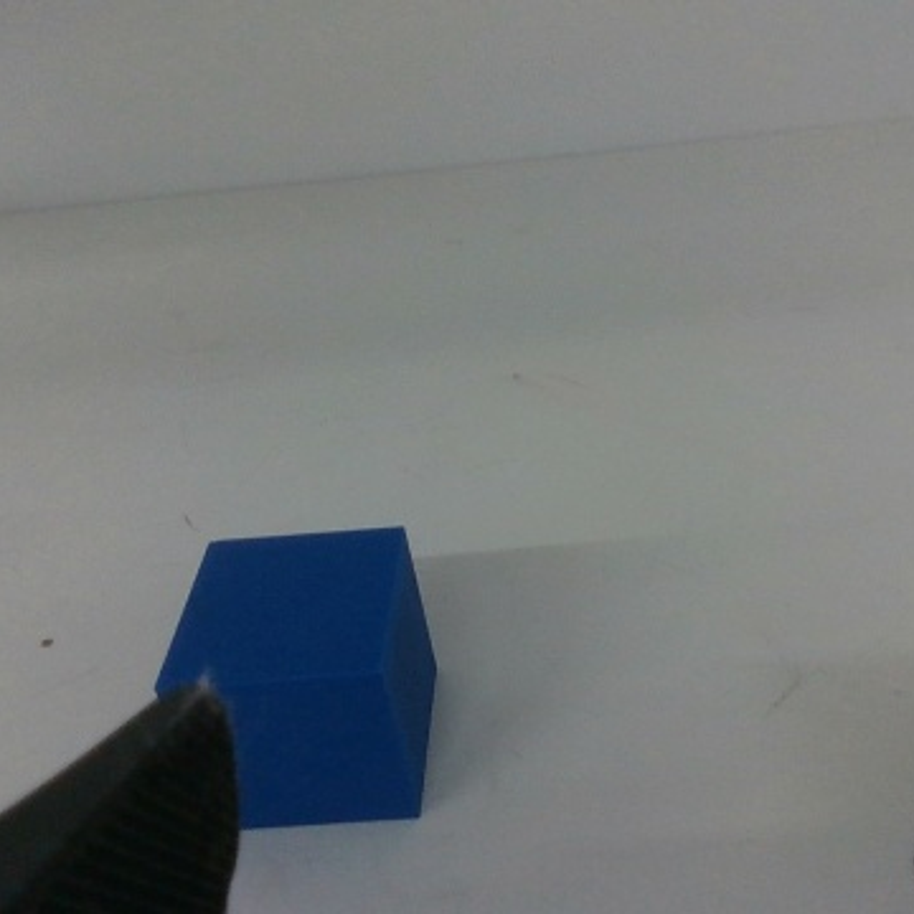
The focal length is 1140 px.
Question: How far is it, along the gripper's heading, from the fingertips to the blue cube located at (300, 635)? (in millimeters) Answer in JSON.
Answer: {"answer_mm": 128}

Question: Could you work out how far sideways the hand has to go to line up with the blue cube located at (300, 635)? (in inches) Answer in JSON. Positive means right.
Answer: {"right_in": -2.2}

